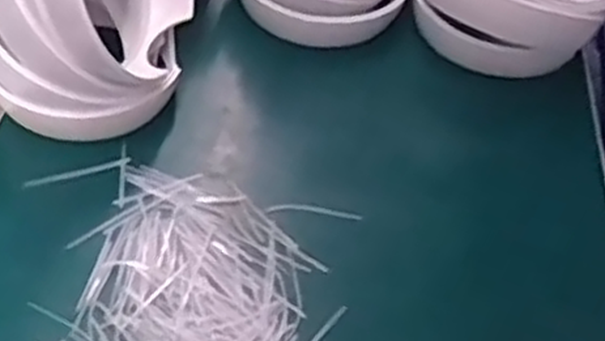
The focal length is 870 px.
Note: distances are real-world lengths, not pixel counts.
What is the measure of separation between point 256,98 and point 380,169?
9.1cm

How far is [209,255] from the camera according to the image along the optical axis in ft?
1.432

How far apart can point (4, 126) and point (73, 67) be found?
7.7cm

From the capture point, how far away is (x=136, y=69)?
1.623 ft

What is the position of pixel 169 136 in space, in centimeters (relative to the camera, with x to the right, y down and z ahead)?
(-7.6, -1.9, 49.3)

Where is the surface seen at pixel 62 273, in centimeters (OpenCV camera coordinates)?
(-11.8, 5.1, 42.0)

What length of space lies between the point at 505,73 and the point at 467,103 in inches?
1.33

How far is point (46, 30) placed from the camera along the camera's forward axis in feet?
1.377

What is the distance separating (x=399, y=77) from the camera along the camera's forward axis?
1.821 feet

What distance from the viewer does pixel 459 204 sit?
0.487 meters

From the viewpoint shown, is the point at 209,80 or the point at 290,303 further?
the point at 209,80

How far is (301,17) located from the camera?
54.3 centimetres

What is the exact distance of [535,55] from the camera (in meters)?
0.543

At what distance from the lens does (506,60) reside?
1.813ft

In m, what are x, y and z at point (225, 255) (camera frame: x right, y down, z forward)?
(-0.039, 0.043, 0.439)

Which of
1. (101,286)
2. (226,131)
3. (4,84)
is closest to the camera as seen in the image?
(101,286)

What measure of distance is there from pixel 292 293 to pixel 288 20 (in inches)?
7.60

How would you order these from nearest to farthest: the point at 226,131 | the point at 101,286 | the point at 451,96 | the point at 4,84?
the point at 101,286 < the point at 4,84 < the point at 226,131 < the point at 451,96

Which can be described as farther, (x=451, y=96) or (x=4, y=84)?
(x=451, y=96)

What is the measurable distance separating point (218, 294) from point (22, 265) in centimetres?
9.9

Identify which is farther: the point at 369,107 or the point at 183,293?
the point at 369,107

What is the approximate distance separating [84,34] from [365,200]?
0.569 ft

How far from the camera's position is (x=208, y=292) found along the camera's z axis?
421mm
